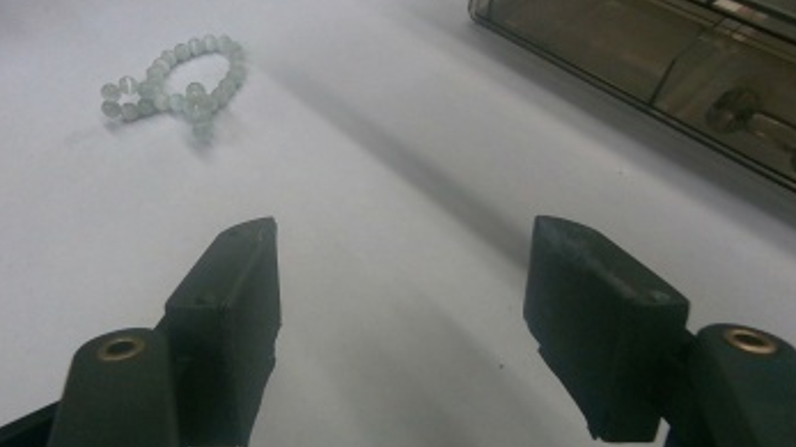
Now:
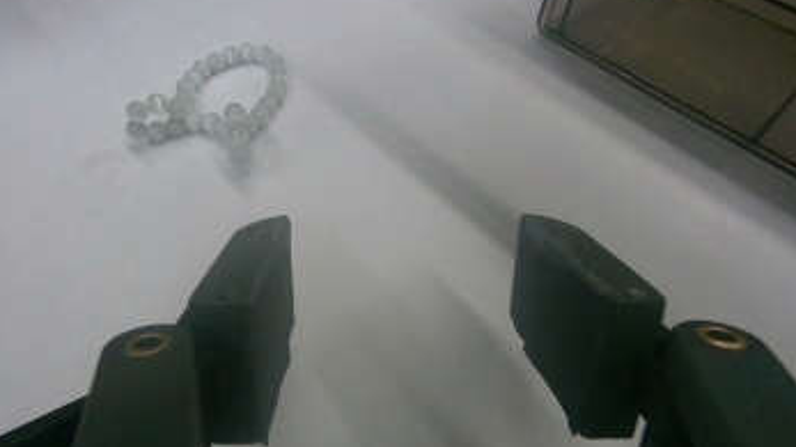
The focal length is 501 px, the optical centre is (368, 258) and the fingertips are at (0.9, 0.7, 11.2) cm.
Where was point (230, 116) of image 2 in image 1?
[191, 92]
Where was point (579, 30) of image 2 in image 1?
[503, 16]
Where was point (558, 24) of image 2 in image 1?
[486, 10]
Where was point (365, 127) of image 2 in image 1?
[314, 103]
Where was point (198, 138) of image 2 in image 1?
[166, 116]
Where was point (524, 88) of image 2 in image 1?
[455, 67]
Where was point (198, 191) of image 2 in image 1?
[166, 159]
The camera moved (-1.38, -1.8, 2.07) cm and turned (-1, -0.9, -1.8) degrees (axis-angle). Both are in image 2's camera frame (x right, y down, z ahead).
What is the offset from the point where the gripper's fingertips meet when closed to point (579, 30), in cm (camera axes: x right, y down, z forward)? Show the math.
In image 1: (503, 16)
Lens distortion: small
Corrected for the turn = (503, 16) rotated by (1, 0.9, 1.8) degrees = (520, 9)
Shift in x = 520 - 579 = -59 px
Pixels from centre = 520 - 368 = 152 px
Depth = (focal length * move right - pixels from centre * move ahead) / shift = (501 * (-1.38) - 152 * 2.07) / (-59) = (-691.38 - 314.64) / (-59) = -1006.02 / (-59) = 17.1 cm
Right of the camera ~ 7.3 cm
Down from the camera ~ -7.9 cm
From the fingertips = (right, down, depth) - fingertips = (7.3, -7.9, 17.1) - (0.9, 0.7, 11.2) = (6.4, -8.6, 5.9) cm
Would closing now pinch that exact spot? no
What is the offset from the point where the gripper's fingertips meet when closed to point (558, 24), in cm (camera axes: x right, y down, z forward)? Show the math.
In image 1: (486, 10)
Lens distortion: small
Corrected for the turn = (486, 10) rotated by (1, 0.9, 1.8) degrees = (503, 2)
Shift in x = 503 - 558 = -55 px
Pixels from centre = 503 - 368 = 135 px
Depth = (focal length * move right - pixels from centre * move ahead) / shift = (501 * (-1.38) - 135 * 2.07) / (-55) = (-691.38 - 279.45) / (-55) = -970.83 / (-55) = 17.7 cm
Right of the camera = (x - centre x) * depth / focal length = (558 - 368) * 17.7 / 501 = 6.7 cm
Down from the camera = (y - centre y) * depth / focal length = (24 - 258) * 17.7 / 501 = -8.3 cm
From the fingertips = (right, down, depth) - fingertips = (6.7, -8.3, 17.7) - (0.9, 0.7, 11.2) = (5.8, -9.0, 6.5) cm
Would closing now pinch that exact spot? no
